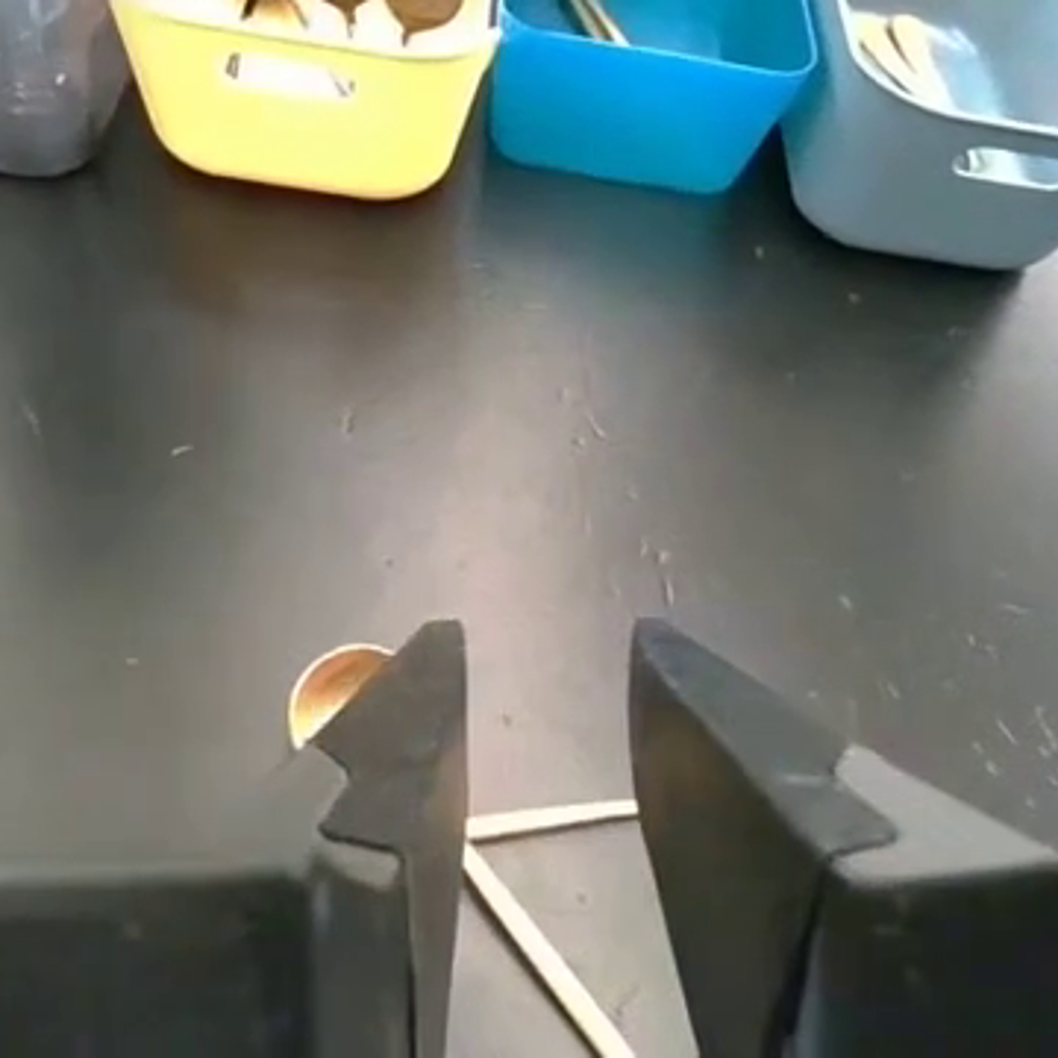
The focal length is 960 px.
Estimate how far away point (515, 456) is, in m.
0.337
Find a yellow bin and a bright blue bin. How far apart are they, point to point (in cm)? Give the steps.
Yellow bin: pixel (286, 107), depth ≈ 34.6 cm
Bright blue bin: pixel (650, 113), depth ≈ 38.1 cm
Offset in the image plane ≈ 14.0 cm
Depth offset = 38.1 - 34.6 = 3.5 cm
Distance = √(offset in the image plane² + depth offset²) = √(14.0² + 3.5²) = 14.4 cm
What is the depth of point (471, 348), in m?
0.360
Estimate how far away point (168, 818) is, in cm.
26.1
